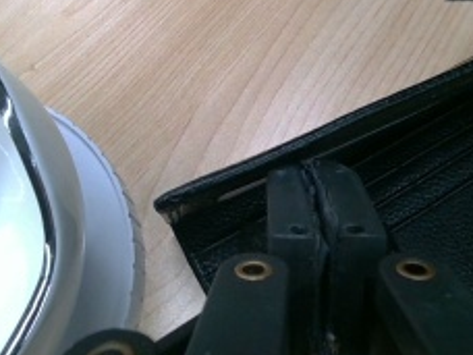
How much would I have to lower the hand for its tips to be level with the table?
Roughly 7.5 cm.

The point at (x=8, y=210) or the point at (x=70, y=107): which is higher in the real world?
The point at (x=8, y=210).

